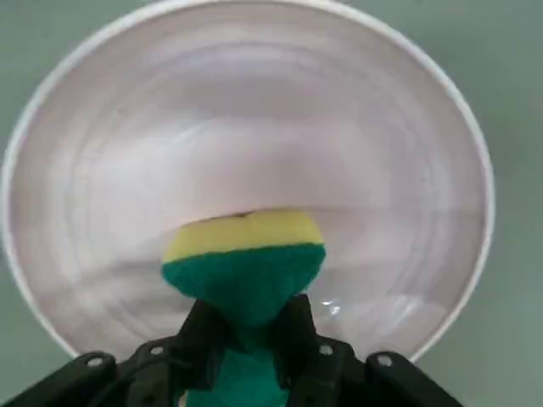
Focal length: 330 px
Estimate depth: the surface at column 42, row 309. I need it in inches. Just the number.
5.6
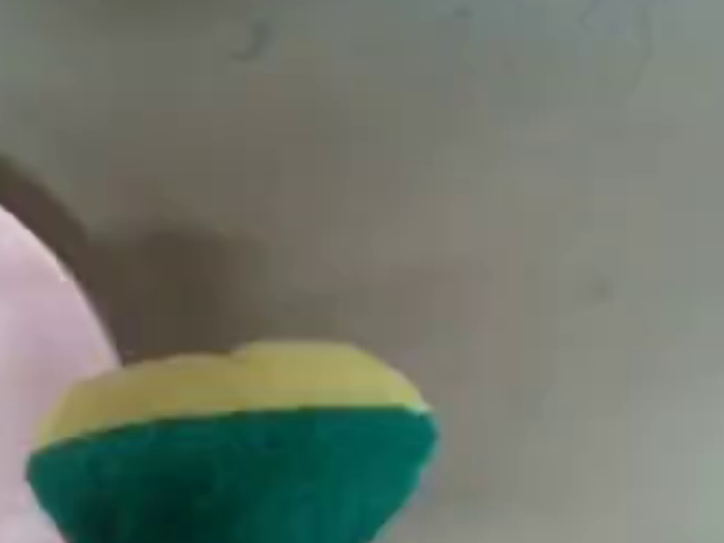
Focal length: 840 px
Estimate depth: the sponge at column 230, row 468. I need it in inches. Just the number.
4.9
